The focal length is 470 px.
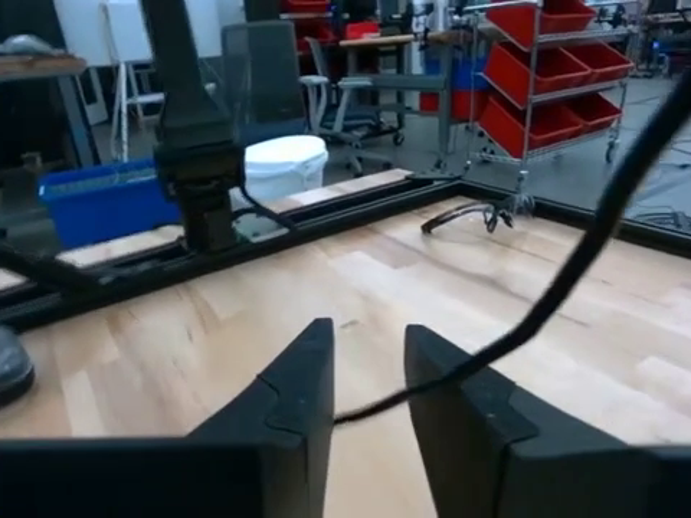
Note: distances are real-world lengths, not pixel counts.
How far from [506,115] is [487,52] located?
0.462 m

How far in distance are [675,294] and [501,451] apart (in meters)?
0.433

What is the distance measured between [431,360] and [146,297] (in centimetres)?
42.3

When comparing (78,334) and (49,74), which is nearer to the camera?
(78,334)

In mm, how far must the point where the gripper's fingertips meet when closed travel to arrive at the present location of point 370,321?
284

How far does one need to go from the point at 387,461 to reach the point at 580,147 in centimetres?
434.6

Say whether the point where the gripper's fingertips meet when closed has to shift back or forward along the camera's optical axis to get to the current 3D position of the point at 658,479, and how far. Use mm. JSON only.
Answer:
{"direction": "back", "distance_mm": 72}

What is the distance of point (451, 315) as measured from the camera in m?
0.394

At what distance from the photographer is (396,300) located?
0.421 metres

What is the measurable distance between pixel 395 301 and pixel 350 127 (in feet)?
11.087

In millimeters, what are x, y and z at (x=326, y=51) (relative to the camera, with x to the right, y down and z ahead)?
(-174, -1794, 4007)

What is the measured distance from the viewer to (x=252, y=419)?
61mm

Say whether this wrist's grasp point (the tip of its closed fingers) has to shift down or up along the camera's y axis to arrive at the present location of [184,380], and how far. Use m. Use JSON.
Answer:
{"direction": "down", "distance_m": 0.069}

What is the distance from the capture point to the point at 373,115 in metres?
3.718

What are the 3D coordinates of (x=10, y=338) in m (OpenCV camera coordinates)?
(-0.250, 0.060, 0.335)

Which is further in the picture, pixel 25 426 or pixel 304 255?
pixel 304 255

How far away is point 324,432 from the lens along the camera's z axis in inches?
3.16

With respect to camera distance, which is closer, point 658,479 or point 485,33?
point 658,479

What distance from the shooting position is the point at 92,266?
47.0 cm

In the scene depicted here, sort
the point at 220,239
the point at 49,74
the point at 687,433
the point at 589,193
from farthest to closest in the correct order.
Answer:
the point at 589,193, the point at 49,74, the point at 220,239, the point at 687,433

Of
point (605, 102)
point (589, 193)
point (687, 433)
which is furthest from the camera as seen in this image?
point (605, 102)

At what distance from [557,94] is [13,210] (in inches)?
122.03

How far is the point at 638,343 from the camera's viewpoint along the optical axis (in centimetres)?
34.8

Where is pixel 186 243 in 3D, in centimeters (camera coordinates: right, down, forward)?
(-17.3, -1.6, 49.8)

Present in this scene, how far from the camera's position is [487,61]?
10.015 feet

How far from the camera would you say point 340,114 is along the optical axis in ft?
11.283

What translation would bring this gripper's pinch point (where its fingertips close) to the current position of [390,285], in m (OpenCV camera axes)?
(0.036, 0.006, 0.337)
